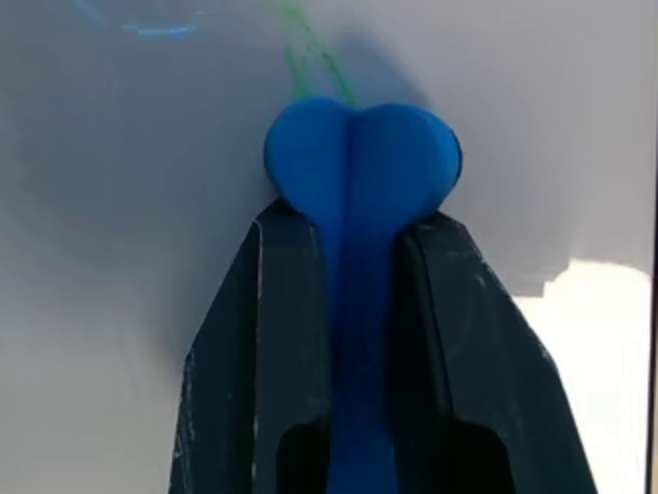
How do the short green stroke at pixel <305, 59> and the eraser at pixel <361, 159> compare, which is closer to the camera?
The eraser
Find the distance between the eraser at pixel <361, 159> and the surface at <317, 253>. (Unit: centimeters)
About 2 cm
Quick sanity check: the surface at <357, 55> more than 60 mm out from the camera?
Yes
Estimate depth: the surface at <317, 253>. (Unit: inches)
About 4 in
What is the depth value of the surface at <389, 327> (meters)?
About 0.11 m
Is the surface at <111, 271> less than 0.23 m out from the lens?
Yes
